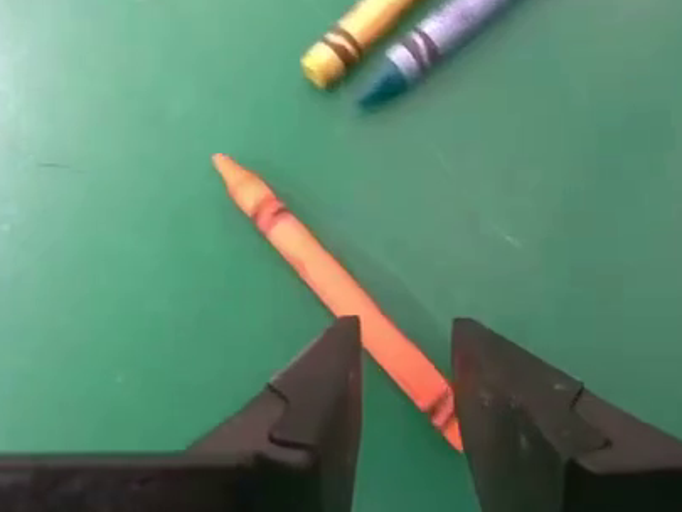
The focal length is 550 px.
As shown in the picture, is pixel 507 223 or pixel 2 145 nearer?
pixel 507 223

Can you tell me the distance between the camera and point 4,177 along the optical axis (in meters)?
0.148

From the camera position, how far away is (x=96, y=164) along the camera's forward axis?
0.478 ft

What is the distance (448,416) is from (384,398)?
1.5cm

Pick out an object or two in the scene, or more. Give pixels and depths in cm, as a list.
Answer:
- orange crayon (339,285): 12.6 cm

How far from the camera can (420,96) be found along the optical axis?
138 millimetres

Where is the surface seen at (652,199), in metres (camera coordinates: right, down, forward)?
(0.074, -0.013, 0.126)

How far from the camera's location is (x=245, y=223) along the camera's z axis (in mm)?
137

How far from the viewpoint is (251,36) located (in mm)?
148

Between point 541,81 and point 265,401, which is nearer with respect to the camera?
point 265,401

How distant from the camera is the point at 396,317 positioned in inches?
5.01

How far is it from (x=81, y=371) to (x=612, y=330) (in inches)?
4.93

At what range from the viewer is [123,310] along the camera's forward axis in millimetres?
136

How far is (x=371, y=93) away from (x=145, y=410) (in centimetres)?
9.4

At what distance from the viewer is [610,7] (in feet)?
0.449

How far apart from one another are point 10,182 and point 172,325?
6.2cm

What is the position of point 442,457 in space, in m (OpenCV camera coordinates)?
(0.022, 0.044, 0.120)

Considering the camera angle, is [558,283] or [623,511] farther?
[558,283]
